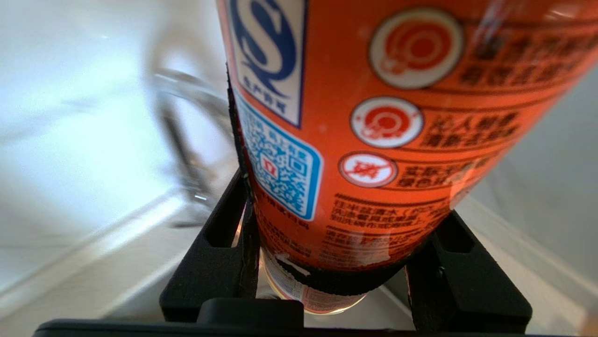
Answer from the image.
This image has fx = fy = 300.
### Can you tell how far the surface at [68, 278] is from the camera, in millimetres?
Around 499 millimetres.

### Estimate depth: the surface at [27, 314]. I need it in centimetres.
Around 47.0 centimetres.

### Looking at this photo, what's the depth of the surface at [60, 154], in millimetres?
Around 379 millimetres.

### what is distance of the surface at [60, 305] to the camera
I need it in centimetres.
Around 48.2 centimetres.

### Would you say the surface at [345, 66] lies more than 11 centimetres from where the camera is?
No.

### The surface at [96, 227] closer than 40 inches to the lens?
Yes.

